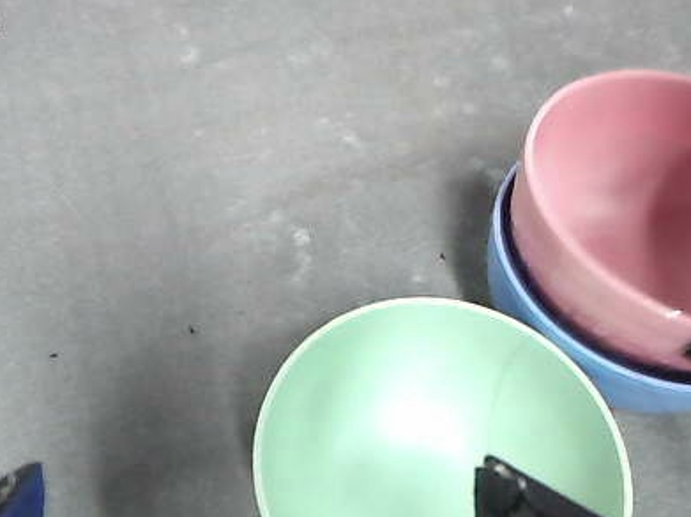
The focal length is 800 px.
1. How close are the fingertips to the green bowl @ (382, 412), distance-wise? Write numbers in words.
Twenty-six centimetres.
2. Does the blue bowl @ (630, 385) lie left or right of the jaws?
Right.
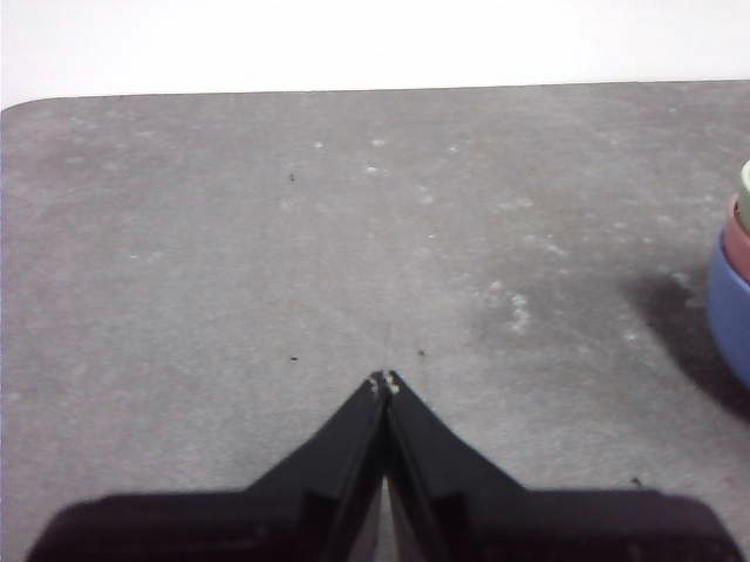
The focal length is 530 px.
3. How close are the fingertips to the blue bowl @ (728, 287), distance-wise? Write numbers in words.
Twenty-one centimetres.
